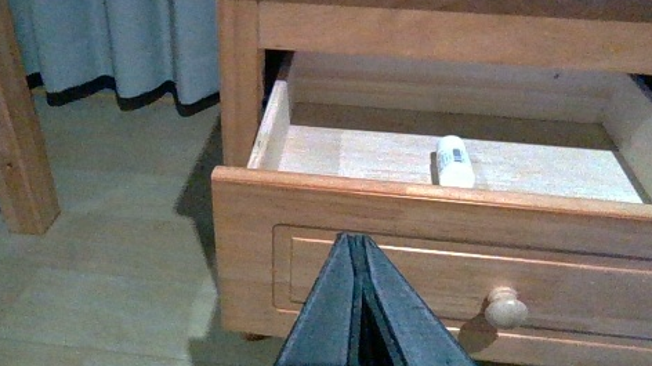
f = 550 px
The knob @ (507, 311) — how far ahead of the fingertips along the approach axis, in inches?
6.1 in
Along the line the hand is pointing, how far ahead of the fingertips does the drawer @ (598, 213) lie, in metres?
0.166 m
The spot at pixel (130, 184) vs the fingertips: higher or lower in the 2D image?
higher
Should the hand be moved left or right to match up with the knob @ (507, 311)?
right
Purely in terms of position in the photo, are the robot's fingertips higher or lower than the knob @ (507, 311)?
higher
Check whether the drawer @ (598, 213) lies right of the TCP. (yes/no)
yes
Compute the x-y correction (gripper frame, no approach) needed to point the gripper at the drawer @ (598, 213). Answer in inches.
6.2 in right, then 4.7 in down
